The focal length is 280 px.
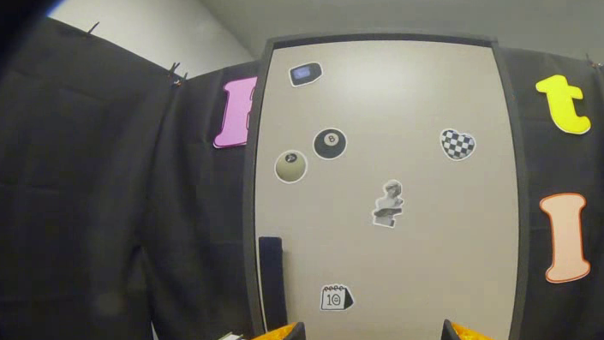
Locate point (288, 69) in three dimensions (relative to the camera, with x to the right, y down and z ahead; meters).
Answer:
(-0.029, -0.171, 0.397)

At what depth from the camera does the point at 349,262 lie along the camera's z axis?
1.036 feet

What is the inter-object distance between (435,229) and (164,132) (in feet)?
3.67

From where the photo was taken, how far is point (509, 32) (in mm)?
1397

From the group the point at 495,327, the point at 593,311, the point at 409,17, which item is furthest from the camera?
the point at 409,17

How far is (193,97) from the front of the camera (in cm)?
111.5

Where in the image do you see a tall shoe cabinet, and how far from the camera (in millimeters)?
(387,155), 334 millimeters

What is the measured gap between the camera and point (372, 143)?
34.2 centimetres

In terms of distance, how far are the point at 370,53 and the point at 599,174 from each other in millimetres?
848

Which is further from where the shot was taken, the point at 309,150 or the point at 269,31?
the point at 269,31

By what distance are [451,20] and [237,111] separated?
1.73 m

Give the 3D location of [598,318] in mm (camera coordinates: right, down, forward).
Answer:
(894, 500, 367)

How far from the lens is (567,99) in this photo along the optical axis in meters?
0.61

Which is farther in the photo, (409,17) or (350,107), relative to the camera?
(409,17)

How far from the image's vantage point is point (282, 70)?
39.8cm

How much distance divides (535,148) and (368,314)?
0.76 metres

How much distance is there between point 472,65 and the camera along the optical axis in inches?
13.18

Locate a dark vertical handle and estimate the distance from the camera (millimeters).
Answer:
(271,282), 316 millimeters

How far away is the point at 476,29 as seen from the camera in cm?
154.7
